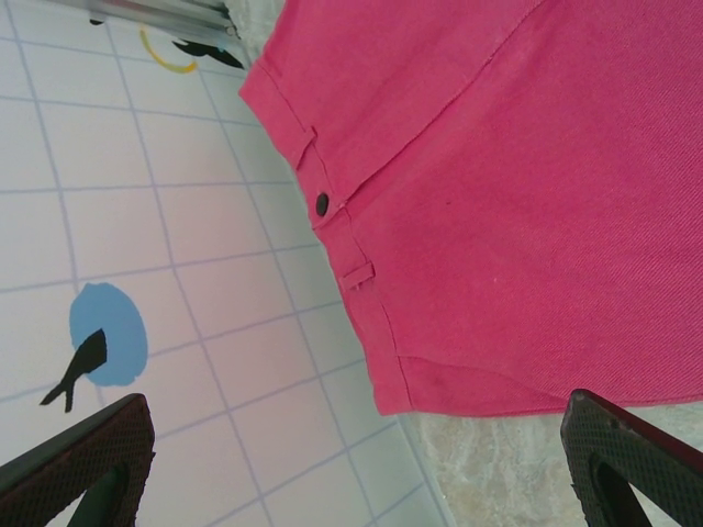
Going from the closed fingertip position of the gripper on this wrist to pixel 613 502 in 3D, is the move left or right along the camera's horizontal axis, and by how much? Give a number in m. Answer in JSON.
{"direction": "right", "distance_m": 0.048}

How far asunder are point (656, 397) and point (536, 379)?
0.207 feet

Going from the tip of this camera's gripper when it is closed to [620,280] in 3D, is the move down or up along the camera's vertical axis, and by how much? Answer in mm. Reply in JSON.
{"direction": "up", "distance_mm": 26}

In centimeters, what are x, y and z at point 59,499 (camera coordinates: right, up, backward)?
(-4.6, -3.6, -6.7)

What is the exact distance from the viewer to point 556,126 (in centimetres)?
24.7

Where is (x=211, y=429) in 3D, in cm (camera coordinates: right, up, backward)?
(-11.0, -12.9, -34.0)

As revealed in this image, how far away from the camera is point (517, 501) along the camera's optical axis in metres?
0.301

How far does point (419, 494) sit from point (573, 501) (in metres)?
0.180

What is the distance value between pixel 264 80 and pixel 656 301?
0.389 metres

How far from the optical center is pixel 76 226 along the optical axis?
35.3 cm

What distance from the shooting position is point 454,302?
312 mm

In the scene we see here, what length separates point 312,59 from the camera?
38.4 centimetres

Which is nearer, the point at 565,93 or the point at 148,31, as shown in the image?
the point at 565,93

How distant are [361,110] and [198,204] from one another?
0.620 feet

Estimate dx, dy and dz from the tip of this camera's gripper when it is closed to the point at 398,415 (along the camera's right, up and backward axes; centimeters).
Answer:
(4.8, -11.9, -34.6)

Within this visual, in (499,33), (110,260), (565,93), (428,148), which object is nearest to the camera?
(565,93)

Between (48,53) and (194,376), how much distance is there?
1.127 ft

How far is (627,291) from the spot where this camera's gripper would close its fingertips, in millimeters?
204

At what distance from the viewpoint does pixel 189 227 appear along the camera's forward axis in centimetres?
41.1

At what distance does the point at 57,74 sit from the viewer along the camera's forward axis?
40.6 centimetres

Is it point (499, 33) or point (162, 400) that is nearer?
point (499, 33)

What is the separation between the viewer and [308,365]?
41.5 centimetres

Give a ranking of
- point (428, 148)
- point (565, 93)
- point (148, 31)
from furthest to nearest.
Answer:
point (148, 31) > point (428, 148) > point (565, 93)

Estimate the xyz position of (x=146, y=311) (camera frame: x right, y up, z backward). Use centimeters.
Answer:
(-16.8, -3.6, -35.4)

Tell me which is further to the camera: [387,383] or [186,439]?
[387,383]

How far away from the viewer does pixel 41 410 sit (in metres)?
0.286

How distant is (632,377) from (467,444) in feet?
0.442
